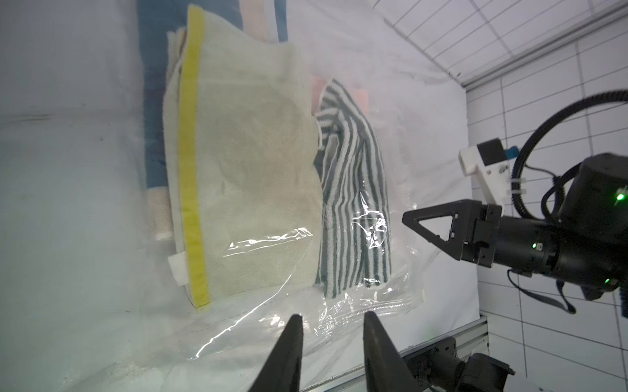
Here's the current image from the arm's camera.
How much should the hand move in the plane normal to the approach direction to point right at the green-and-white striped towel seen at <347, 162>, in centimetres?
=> 4.5 cm to the right, 3.8 cm down
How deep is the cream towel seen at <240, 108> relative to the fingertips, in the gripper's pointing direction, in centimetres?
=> 21.6 cm
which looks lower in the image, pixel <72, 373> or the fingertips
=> pixel <72, 373>
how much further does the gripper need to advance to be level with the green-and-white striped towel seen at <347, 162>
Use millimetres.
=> 310 mm
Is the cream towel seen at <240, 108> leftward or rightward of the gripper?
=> left
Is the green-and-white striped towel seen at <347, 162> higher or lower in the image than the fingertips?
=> higher
